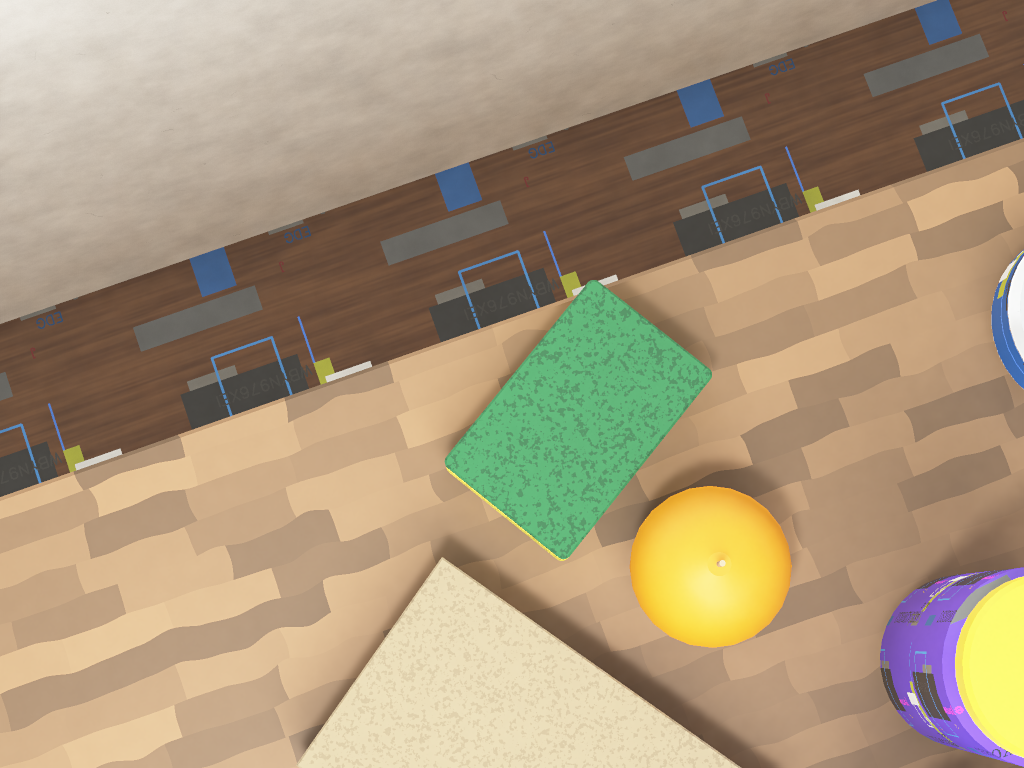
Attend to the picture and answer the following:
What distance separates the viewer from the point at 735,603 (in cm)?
71.8

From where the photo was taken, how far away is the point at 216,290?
1.739 metres

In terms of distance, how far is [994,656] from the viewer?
2.104 feet

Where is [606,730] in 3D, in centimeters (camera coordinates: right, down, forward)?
(4.0, 14.6, 73.4)

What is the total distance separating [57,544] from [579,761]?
251 millimetres

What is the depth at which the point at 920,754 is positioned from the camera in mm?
769

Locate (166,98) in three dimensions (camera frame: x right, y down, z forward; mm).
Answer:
(-255, -211, 1289)

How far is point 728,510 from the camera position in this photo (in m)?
0.727

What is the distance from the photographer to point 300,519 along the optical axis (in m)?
0.781

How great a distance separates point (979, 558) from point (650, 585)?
161 mm

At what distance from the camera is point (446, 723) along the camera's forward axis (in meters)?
0.734

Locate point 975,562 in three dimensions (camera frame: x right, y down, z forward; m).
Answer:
(0.207, 0.080, 0.781)

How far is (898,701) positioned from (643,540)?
0.132 m

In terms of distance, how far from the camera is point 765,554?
723 mm

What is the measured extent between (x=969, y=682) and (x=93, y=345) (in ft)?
4.085

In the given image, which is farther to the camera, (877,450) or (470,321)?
(470,321)

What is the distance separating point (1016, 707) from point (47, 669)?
1.352 feet

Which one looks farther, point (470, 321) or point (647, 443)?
point (470, 321)

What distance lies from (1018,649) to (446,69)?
0.917 m

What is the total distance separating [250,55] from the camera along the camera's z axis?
4.148 ft
